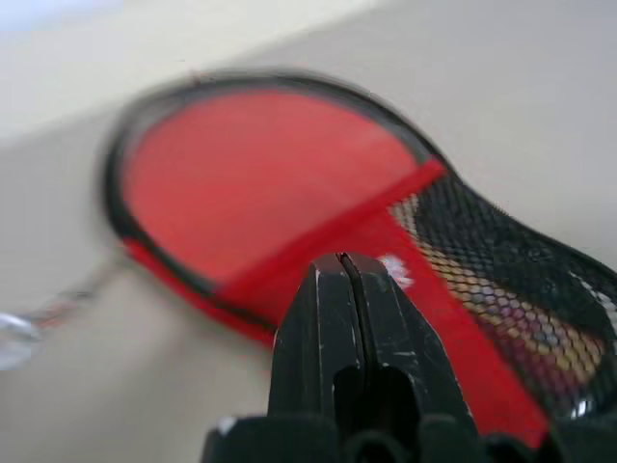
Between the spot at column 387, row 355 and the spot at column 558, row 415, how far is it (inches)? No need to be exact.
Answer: 4 in
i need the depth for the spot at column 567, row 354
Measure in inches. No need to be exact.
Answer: 5 in
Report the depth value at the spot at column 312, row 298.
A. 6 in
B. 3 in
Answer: B
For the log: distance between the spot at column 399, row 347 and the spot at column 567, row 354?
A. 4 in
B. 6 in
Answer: A
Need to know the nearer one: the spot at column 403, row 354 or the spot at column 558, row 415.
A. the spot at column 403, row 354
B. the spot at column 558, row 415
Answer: A
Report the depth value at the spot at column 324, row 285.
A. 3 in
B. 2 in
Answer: A
